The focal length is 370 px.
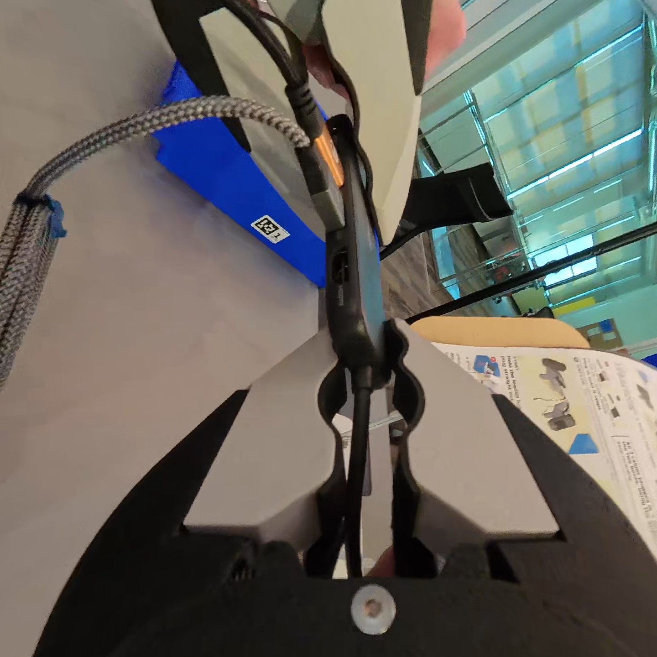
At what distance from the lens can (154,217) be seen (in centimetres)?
39.3

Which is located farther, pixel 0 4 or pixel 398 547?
pixel 0 4

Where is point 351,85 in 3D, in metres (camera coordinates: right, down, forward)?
(0.010, -0.085, 0.138)

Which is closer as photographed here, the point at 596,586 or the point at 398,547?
the point at 596,586

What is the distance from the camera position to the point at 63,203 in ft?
1.082

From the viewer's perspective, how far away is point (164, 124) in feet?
0.326

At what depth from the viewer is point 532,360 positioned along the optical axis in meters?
0.377

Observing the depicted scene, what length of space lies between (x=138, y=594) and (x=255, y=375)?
1.213ft

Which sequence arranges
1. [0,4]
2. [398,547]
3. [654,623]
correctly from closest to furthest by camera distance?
[654,623]
[398,547]
[0,4]

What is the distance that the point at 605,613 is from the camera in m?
0.045

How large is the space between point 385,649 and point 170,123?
0.377 ft

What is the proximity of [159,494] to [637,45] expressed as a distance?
6802mm

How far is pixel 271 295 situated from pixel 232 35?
1.182 feet

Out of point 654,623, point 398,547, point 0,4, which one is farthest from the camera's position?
point 0,4

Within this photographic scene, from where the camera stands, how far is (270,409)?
0.293 ft

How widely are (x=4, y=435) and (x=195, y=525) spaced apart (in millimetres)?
253

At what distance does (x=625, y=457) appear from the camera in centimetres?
33.6

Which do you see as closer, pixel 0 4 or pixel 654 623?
pixel 654 623

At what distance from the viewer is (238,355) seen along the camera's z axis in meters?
0.412

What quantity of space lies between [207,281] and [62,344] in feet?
0.511

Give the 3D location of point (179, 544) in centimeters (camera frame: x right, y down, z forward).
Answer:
(-2.4, 3.6, 6.1)

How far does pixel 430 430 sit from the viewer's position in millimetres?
80

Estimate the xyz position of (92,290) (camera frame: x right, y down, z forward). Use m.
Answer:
(-0.185, -0.026, 0.321)
